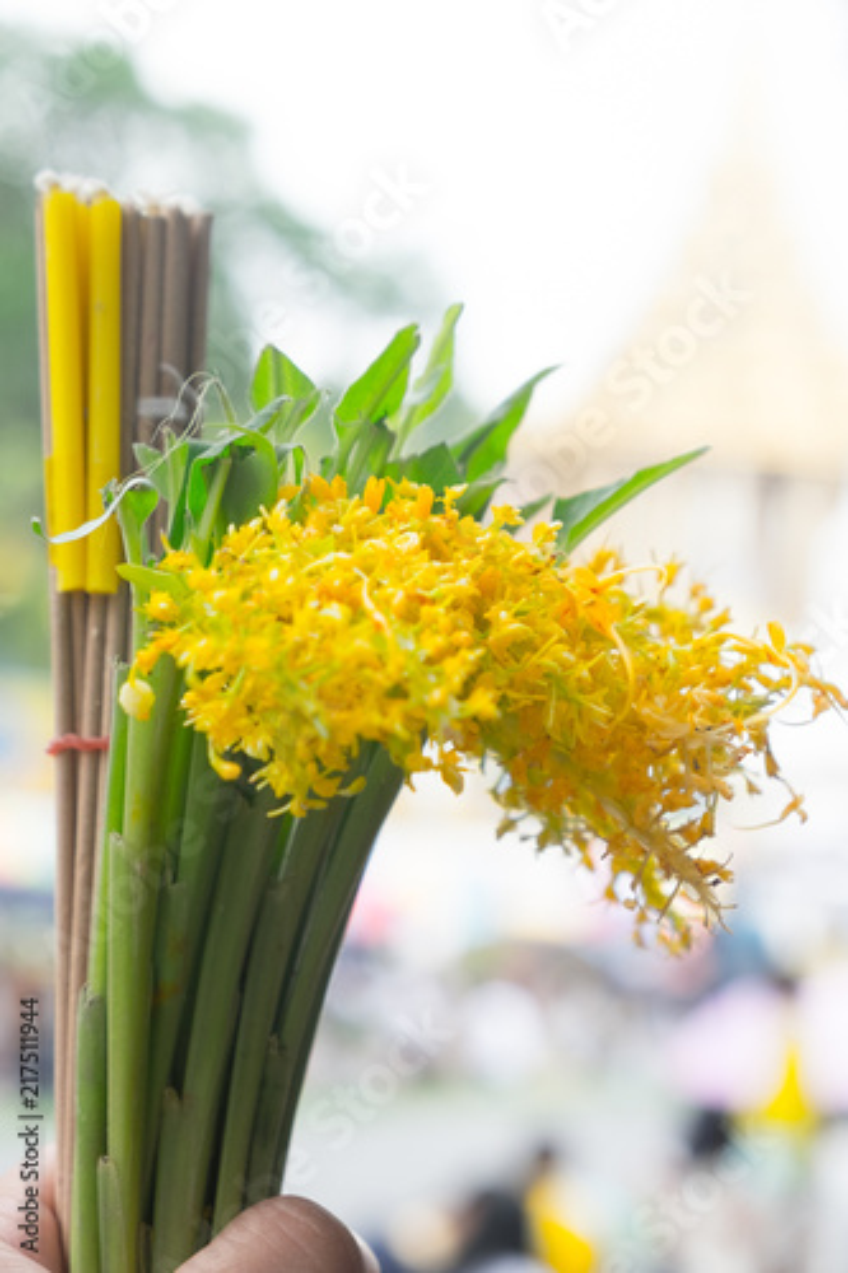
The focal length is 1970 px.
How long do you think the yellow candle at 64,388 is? About 9.3 cm.
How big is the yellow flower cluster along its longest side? About 13.5 cm.
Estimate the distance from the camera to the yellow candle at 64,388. About 46.9 cm.
